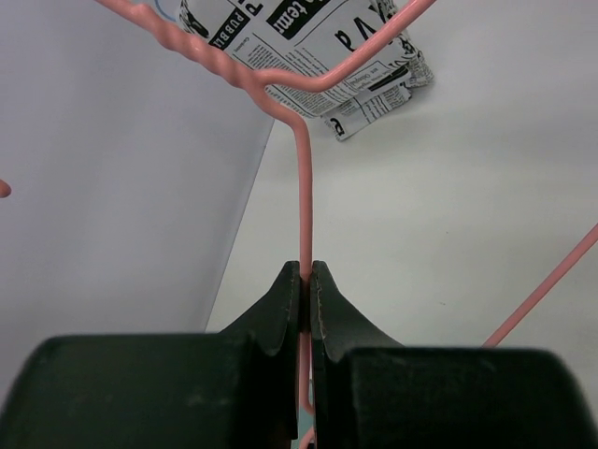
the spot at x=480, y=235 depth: 14.6 inches
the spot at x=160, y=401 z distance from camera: 1.2 inches
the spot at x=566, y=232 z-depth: 12.5 inches
